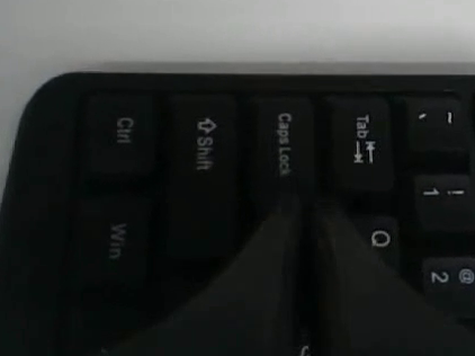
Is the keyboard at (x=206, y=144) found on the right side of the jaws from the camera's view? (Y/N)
N
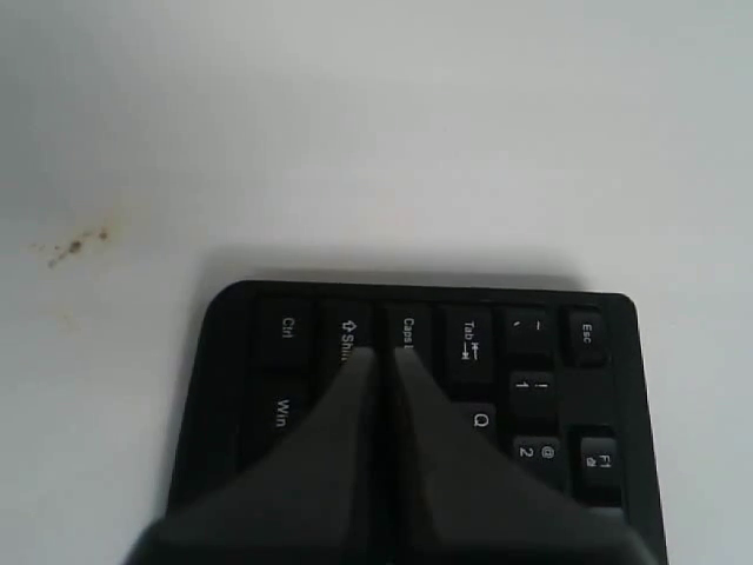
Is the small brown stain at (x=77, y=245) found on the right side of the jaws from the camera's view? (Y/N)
N
